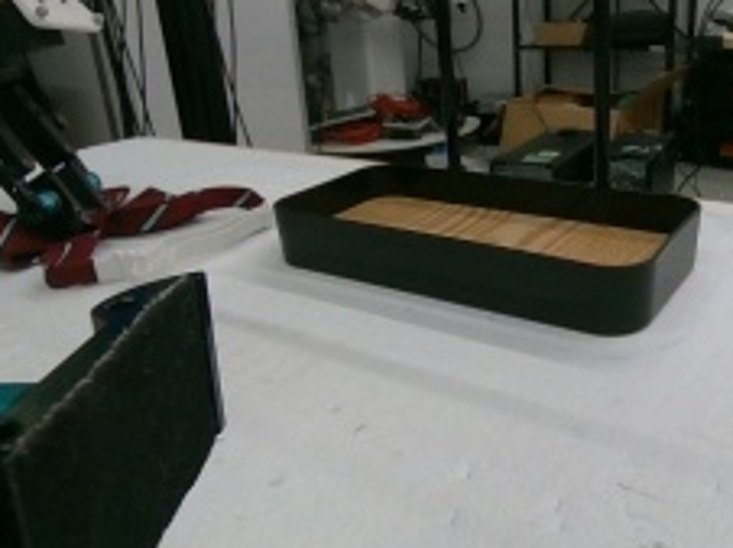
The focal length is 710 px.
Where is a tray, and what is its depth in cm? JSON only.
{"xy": [468, 251], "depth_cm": 29.7}
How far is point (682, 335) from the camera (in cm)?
27.5
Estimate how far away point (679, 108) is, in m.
2.771
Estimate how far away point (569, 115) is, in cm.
256.8
